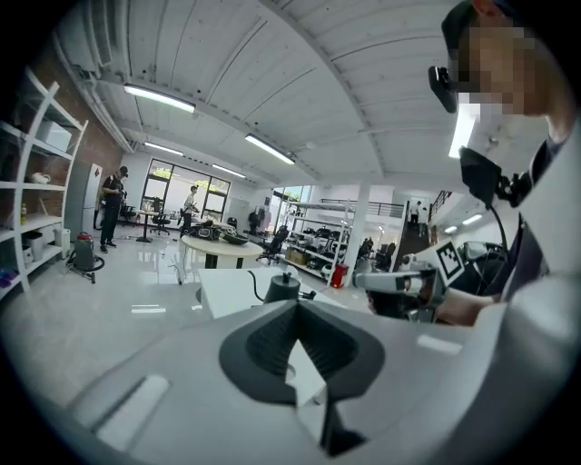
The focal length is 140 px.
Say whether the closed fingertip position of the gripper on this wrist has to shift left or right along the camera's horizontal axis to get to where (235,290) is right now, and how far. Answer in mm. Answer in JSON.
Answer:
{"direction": "left", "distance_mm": 292}

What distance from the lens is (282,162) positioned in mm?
3606

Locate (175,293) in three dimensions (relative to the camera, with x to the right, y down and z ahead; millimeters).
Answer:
(-1506, 784, 1336)

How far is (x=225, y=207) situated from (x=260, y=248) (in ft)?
13.479

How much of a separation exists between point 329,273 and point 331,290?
365 mm

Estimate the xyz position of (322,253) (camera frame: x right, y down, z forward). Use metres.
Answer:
(0.672, 0.503, 3.138)

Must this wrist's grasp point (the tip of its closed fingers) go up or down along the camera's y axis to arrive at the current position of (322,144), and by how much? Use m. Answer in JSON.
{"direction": "up", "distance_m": 1.815}

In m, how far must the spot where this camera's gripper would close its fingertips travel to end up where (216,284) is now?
0.657

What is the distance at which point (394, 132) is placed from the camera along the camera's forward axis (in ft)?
5.028

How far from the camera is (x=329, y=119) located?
1.720m

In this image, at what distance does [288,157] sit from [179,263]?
300.6cm

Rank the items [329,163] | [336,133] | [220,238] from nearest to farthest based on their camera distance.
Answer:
[220,238]
[336,133]
[329,163]

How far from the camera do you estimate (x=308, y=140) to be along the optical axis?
2409 mm

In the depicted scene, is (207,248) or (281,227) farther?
(281,227)

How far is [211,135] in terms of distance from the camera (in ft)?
8.456

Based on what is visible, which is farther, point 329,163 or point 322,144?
point 329,163

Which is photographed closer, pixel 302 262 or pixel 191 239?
pixel 191 239

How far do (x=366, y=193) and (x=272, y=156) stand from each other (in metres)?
2.595

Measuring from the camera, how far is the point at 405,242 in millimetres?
4139

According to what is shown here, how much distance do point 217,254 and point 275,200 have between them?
4.392 m

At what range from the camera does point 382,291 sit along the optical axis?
0.181 m

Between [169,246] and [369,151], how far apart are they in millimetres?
4774

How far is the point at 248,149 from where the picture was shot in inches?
123.97

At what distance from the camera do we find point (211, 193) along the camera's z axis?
14.946 ft

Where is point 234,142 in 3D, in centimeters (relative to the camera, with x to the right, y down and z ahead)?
(-145.3, -221.7, 284.7)

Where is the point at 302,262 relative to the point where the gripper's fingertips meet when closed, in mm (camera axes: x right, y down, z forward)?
(215, 722, 3297)

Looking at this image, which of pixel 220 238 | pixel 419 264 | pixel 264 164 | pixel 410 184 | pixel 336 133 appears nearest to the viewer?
pixel 419 264
